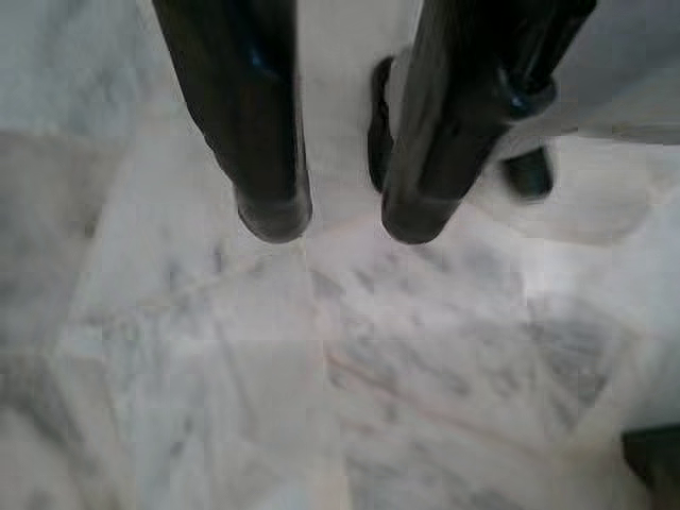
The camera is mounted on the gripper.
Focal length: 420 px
**Which has the larger depth value, pixel (185, 252) or pixel (458, 179)?**
Pixel (185, 252)

**I'm wondering how far pixel (104, 401) is from pixel (457, 398). Give it in m. A rough figure will do.**
Roughly 0.53 m

**I want to know how far pixel (585, 344) is from pixel (185, 252). Give it in m. A rough figure will do.**
Roughly 0.62 m

